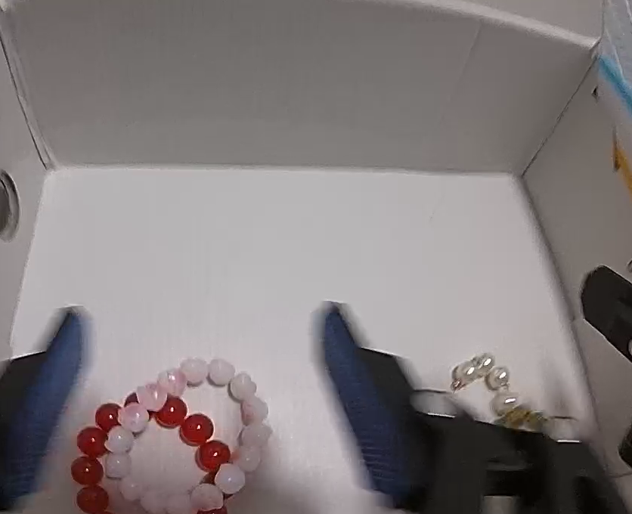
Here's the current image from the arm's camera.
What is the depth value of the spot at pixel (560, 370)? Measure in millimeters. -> 249
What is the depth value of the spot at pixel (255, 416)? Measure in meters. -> 0.198
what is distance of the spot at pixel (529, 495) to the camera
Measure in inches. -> 2.7
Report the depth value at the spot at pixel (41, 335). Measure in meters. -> 0.195
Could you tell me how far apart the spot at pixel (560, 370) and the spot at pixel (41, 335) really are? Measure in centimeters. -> 28.9
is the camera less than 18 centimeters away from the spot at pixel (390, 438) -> yes
